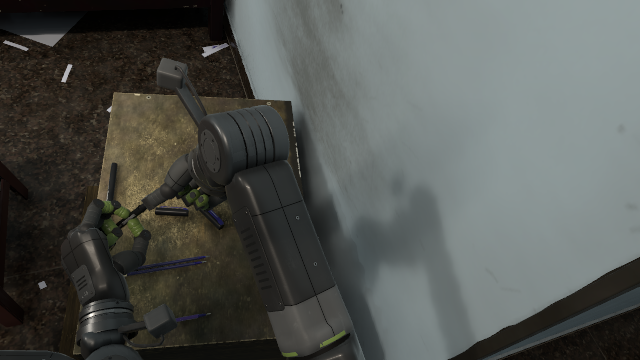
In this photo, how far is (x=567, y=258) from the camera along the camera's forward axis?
1.241ft

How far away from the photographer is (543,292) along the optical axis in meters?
0.41

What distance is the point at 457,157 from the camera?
1.613ft

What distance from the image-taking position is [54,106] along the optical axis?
3.963 feet

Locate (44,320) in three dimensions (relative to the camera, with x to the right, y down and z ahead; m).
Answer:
(-0.559, 0.285, 0.918)

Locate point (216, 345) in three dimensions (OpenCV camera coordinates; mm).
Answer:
(-148, 237, 649)

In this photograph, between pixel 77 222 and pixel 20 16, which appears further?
pixel 20 16

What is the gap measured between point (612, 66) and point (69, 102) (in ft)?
4.18

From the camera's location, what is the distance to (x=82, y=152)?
114.9cm

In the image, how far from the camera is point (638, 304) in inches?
45.14

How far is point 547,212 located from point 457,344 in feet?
0.77

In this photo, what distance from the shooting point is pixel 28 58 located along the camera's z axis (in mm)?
1279

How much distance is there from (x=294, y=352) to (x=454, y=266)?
0.23m

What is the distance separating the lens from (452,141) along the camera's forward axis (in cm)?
49.5

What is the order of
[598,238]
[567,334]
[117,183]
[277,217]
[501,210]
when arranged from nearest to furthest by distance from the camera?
[598,238]
[277,217]
[501,210]
[117,183]
[567,334]

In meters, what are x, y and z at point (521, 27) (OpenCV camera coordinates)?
(0.171, -0.129, 0.384)

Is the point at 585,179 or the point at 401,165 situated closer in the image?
the point at 585,179

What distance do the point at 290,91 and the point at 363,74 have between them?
1.166 feet

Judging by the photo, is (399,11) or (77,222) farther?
(77,222)

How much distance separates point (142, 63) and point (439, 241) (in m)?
1.14

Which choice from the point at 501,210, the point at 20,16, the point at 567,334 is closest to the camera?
the point at 501,210

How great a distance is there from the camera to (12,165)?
109.0cm

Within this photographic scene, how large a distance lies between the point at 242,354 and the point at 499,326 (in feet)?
1.36
